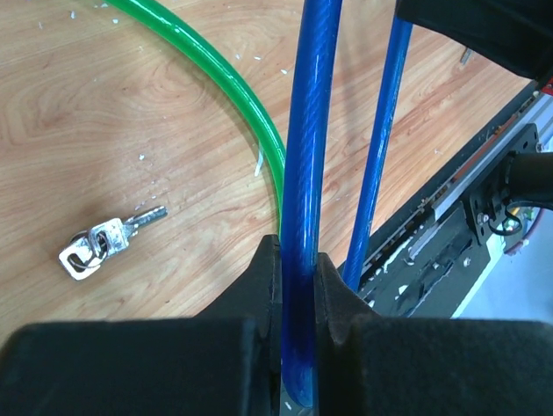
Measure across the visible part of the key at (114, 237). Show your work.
True span ≈ 1.7 cm
Opposite edges: (103, 222), (123, 250)
Span in the image = √((123 - 103)² + (250 - 222)²) = 34 px
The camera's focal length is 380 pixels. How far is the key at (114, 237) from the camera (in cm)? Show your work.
Depth = focal length × true span / span in the image = 380 × 1.7 / 34 = 19.0 cm
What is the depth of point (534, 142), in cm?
50.3
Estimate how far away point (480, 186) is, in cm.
41.6
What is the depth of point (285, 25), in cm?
24.8
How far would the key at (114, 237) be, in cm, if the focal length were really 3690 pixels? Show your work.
Depth = focal length × true span / span in the image = 3690 × 1.7 / 34 = 184.5 cm
